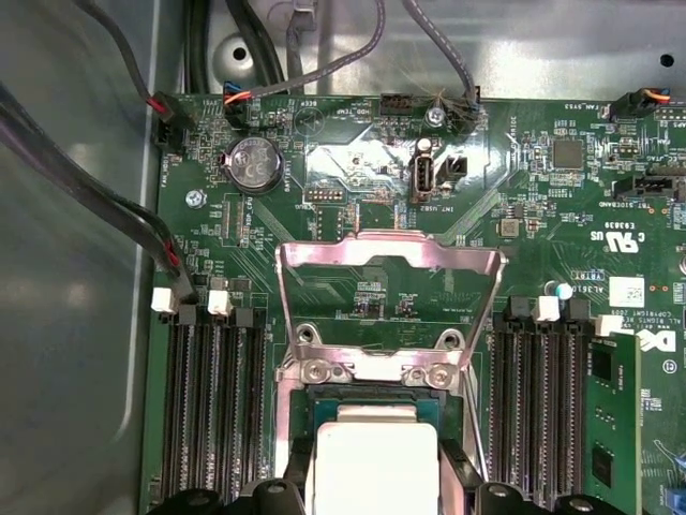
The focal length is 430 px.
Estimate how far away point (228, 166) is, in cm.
16.4
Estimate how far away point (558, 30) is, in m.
0.182
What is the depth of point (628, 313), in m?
0.161
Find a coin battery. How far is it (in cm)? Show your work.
Position in the image: (251, 163)
Opposite edges: (233, 142), (275, 185)
Size in pixels = sqrt((275 - 233)**2 + (185 - 142)**2) = 60 px
Real size ~ 2.4 cm
Distance from the camera = focal length * real size / size in pixels = 430 * 2.4 / 60 = 17.2 cm
